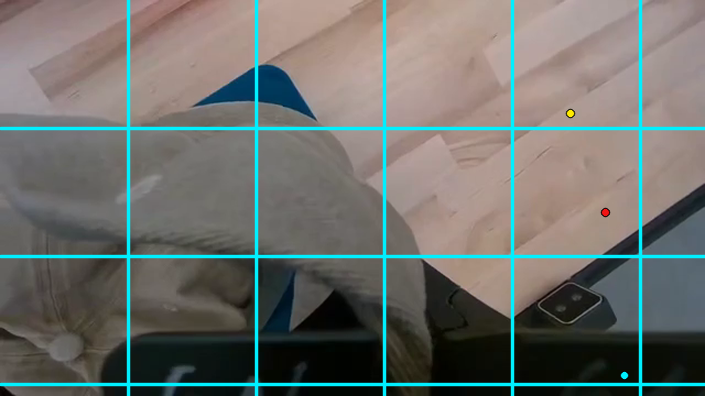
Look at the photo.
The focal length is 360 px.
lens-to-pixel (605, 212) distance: 0.371 meters
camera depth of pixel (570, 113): 0.362 meters
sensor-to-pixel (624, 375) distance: 0.035 meters
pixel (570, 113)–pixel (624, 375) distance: 0.395 meters
